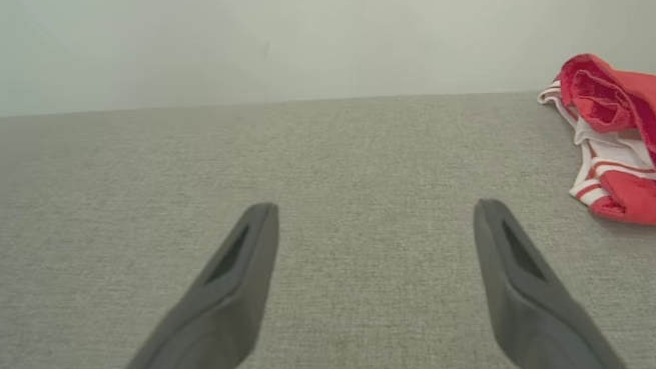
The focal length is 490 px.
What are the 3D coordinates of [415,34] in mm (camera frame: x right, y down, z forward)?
(93, -160, 516)

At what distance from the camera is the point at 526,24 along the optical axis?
49.1 cm

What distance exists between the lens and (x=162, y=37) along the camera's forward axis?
56.1cm

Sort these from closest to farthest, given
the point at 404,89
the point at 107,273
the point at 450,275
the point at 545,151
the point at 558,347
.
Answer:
the point at 558,347 → the point at 450,275 → the point at 107,273 → the point at 545,151 → the point at 404,89

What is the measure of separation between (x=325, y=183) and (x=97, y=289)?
11.8 cm

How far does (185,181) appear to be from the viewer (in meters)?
0.289

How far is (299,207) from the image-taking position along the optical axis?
25.4cm

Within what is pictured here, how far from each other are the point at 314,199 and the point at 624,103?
173 mm

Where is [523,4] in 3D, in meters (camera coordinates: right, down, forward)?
(0.200, -0.185, 0.483)

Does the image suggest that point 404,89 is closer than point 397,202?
No

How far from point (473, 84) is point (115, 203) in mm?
393

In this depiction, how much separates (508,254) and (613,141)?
0.216 meters

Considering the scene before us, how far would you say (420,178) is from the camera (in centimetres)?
26.5

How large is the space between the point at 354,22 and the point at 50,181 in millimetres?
331

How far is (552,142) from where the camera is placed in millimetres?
288

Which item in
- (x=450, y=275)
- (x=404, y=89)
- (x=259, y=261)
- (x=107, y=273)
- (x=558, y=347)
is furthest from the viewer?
(x=404, y=89)

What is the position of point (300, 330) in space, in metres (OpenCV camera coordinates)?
(-0.010, 0.055, 0.186)

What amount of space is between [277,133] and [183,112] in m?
0.104

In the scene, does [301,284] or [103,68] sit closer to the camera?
[301,284]

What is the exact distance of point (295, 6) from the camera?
20.59 inches

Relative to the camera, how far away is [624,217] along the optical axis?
0.200 m

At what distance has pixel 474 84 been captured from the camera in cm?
53.1

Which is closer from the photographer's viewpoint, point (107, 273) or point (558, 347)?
point (558, 347)
